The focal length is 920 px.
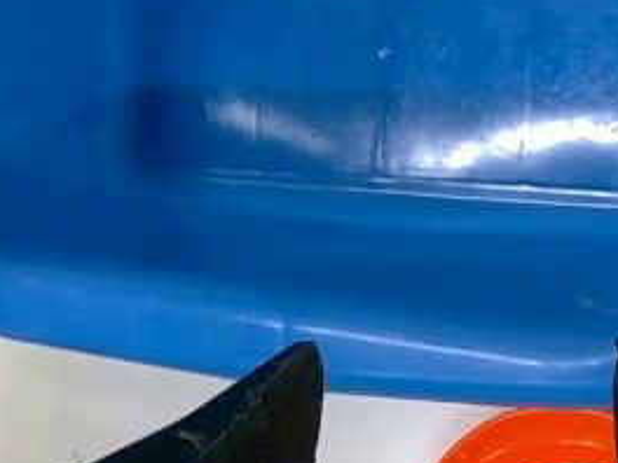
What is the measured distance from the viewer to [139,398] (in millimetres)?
502

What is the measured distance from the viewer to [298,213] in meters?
0.42

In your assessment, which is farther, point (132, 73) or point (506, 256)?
point (132, 73)

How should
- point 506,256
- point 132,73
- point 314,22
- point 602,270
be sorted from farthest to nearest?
point 132,73
point 314,22
point 506,256
point 602,270

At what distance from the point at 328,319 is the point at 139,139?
26.0 cm

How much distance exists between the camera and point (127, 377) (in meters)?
0.51

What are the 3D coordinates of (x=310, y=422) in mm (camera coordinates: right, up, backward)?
(0, -29, -142)

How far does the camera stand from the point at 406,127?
1.307 feet

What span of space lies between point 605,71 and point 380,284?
13.7 centimetres

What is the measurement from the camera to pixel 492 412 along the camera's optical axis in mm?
381

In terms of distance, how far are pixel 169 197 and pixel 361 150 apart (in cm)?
10.9

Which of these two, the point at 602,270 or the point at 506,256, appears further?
the point at 506,256

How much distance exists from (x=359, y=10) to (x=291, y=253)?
0.12m

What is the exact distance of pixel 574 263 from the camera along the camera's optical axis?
308 millimetres

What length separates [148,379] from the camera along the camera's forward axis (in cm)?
49.8

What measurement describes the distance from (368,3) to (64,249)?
0.17 metres

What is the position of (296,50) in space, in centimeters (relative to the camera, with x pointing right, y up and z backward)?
(-0.5, 8.3, -43.1)

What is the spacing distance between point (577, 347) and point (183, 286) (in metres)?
0.13

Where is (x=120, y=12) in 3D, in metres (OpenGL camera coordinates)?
(-0.090, 0.108, -0.482)

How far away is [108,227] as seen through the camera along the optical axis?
419mm

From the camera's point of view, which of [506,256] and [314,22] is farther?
[314,22]

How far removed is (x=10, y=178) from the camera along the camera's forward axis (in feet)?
1.47

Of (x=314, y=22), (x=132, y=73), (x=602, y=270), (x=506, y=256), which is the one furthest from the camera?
(x=132, y=73)
